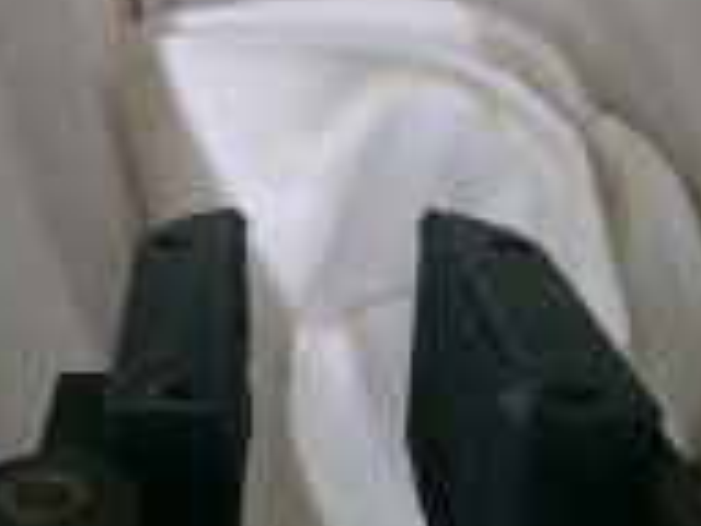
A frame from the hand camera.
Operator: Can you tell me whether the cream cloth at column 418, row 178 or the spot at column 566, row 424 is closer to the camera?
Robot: The spot at column 566, row 424.
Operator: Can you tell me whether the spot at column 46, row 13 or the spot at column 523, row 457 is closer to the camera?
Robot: The spot at column 523, row 457.
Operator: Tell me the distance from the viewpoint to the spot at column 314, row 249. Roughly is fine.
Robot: 15 cm.
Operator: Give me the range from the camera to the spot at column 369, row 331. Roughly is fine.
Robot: 15 cm.
